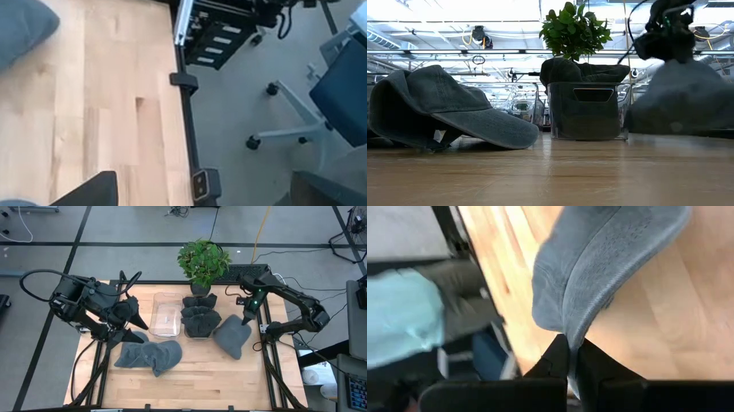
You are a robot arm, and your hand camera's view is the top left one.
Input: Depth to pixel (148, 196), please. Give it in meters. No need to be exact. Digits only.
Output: 0.59
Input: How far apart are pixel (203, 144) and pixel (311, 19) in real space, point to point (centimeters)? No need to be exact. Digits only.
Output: 144
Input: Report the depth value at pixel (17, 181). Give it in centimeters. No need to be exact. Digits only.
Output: 51
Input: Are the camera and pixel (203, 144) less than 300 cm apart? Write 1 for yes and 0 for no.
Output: 1
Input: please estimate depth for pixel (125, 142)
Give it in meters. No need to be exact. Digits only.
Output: 0.62
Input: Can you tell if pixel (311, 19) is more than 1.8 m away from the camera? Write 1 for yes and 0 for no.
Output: 1
